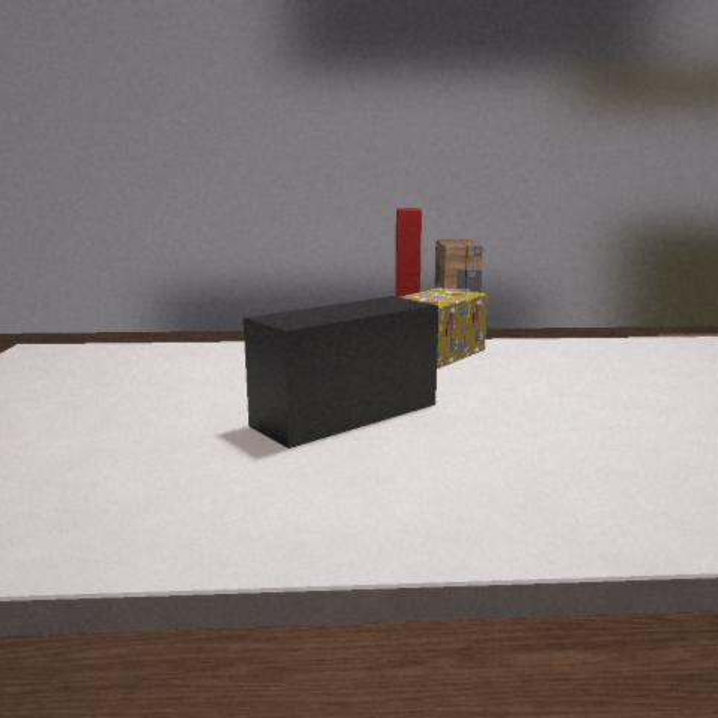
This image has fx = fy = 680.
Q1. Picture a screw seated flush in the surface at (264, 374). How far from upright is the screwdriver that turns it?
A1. 90 deg

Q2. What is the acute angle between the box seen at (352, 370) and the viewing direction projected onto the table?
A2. 52 deg

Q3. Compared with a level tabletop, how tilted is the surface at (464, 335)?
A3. 90 deg

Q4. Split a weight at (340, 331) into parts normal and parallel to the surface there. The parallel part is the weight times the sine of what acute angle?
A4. 89 deg

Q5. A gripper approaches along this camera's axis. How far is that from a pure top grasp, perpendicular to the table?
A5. 74 deg

